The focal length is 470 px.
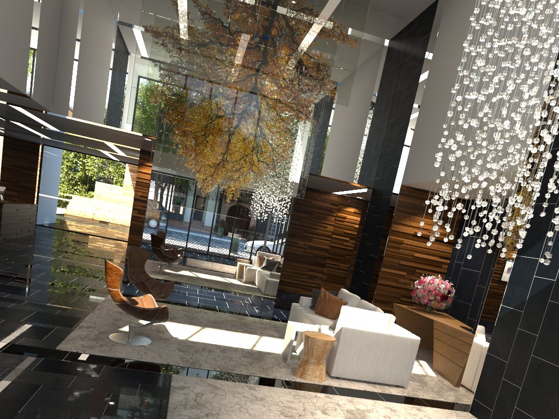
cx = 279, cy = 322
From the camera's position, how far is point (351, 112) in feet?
30.2

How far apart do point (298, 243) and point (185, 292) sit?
421 centimetres

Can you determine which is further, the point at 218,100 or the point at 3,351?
the point at 218,100

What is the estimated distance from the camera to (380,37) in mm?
8975

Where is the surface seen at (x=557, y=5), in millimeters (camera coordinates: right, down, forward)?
(2001, -2288, 3392)

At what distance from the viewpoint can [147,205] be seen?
29.3 feet

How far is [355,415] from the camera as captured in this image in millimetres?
4645

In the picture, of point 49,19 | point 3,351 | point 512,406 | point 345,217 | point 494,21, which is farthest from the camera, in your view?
point 345,217

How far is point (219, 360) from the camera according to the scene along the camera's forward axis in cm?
550

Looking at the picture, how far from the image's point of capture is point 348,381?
5.72 metres

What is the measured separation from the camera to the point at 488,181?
639 cm

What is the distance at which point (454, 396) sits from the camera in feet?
19.7

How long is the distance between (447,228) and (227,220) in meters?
5.78

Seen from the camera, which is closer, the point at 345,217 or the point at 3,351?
the point at 3,351

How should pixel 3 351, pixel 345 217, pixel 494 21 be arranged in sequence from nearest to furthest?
pixel 494 21, pixel 3 351, pixel 345 217

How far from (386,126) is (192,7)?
163 inches

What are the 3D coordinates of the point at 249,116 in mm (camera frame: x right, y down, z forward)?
(-516, -3514, 8022)

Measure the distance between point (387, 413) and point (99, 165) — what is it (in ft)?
51.5

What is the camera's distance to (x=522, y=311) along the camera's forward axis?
16.1 feet

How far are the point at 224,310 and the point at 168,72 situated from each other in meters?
4.03

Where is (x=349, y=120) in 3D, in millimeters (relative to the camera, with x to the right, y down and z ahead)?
(1375, -3956, 9227)

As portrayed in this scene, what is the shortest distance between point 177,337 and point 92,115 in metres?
4.95
